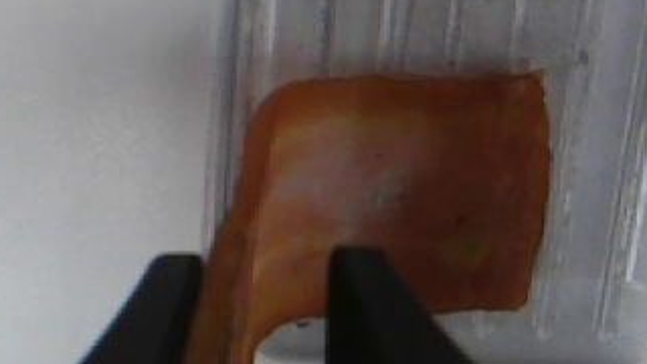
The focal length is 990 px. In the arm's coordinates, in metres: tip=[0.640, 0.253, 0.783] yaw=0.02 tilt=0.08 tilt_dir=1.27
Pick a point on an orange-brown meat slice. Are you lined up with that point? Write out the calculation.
Orange-brown meat slice: at (397, 185)
Spot straight below the gripper: (248, 171)
Gap right in the image ~ 0.025 m
Gap up in the image ~ -0.003 m
Image right, in the arm's axes = (cos(yaw), sin(yaw)) = (cos(0.02), sin(0.02)) = (1.000, 0.020)
Image up, in the arm's axes = (-sin(yaw), cos(yaw)) = (-0.020, 1.000)
Move = gap right * image right + gap up * image up = 0.025 * (1.000, 0.020) + (-0.003) * (-0.020, 1.000) = (0.025, -0.003) m
New position = tip + move = (0.640, 0.253) + (0.025, -0.003) = (0.665, 0.250) m
Length of the move = sqrt(0.025**2 + (-0.003)**2) = 0.025 m
Lined up (within 0.02 m)? 0.025 >= 0.02, so no
